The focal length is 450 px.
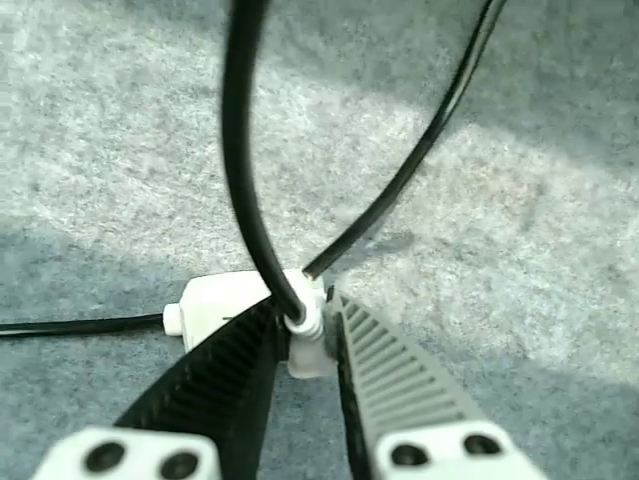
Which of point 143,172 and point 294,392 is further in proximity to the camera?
point 294,392

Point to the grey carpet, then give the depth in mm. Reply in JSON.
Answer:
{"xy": [519, 199], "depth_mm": 175}

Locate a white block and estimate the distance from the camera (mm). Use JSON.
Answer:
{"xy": [221, 303], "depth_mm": 144}

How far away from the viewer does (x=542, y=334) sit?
0.627ft

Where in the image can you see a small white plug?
[307,353]

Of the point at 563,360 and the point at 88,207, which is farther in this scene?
the point at 563,360

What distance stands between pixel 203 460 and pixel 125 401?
0.125 metres

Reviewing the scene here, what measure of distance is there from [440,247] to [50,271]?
5.68 inches

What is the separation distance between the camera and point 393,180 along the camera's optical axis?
0.546 ft

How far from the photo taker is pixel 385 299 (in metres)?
0.180

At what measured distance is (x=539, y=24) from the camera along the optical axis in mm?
160

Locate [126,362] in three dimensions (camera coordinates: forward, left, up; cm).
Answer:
(17.3, 7.4, -4.7)

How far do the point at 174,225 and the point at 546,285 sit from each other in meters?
0.149

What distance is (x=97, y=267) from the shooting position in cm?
16.3

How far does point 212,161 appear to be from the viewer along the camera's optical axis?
158 millimetres

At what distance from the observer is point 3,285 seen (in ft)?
0.527

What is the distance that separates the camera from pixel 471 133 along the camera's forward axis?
16.6 centimetres

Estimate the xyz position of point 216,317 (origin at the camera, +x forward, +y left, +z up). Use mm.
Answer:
(145, 33, -25)

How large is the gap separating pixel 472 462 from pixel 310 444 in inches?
5.31

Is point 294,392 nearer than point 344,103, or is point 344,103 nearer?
point 344,103

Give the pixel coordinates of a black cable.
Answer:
[240,161]
